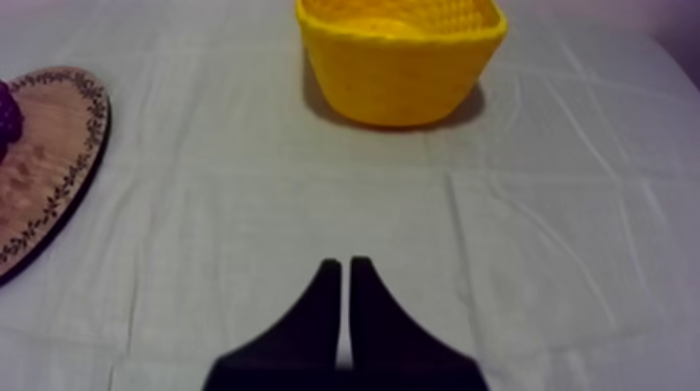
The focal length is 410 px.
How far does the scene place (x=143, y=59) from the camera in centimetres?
39.8

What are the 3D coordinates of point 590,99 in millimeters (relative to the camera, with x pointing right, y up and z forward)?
(277, 119, 424)

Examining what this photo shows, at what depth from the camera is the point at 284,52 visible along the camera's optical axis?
0.415 meters

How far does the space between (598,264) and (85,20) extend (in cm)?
70.4

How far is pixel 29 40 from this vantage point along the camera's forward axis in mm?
431

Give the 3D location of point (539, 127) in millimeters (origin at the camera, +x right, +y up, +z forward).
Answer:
(180, 71, 379)

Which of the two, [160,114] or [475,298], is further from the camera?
[160,114]

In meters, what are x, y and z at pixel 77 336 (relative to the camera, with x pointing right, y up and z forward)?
(-0.197, -0.097, 0.219)

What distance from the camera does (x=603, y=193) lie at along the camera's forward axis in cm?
33.6

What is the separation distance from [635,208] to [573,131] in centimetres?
10.6

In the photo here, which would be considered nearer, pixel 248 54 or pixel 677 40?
pixel 248 54

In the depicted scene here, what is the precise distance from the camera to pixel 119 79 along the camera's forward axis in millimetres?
377

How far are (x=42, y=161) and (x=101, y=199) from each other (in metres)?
0.099

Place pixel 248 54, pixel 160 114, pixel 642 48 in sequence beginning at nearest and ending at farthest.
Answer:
pixel 160 114
pixel 248 54
pixel 642 48

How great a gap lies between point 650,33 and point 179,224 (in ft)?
2.711

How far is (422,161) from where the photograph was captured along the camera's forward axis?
336mm

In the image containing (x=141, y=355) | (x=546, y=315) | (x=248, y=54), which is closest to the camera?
(x=141, y=355)

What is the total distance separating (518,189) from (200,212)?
25.9 cm

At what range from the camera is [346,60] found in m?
0.286

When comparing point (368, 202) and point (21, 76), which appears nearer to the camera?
point (368, 202)

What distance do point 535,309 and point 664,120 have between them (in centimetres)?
37.5

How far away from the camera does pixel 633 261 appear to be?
293mm

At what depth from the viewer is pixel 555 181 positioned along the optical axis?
33.8cm
